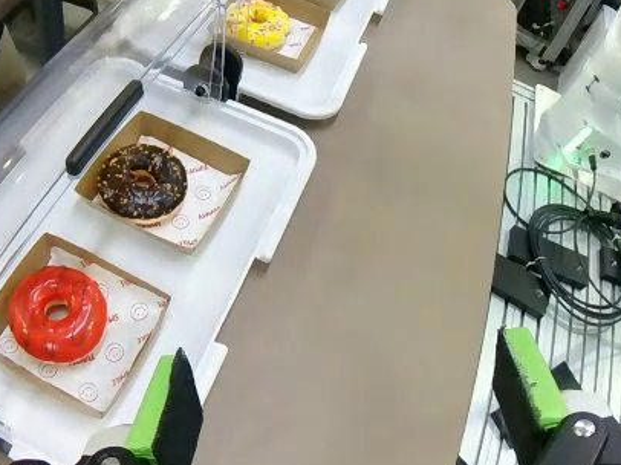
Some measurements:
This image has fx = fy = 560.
Input: Should the yellow donut seen at (257, 22) go down or up in the frame in order to reach the red-glazed donut seen at (57, 341)?
Output: Down.
Input: In image coordinates, is the red-glazed donut seen at (57, 341) located right or left of the yellow donut seen at (257, 22)?
Output: Left.
Input: In the picture, does the path from the chocolate donut seen at (141, 182) to the red-glazed donut seen at (57, 341) go down or up?
Output: Down.
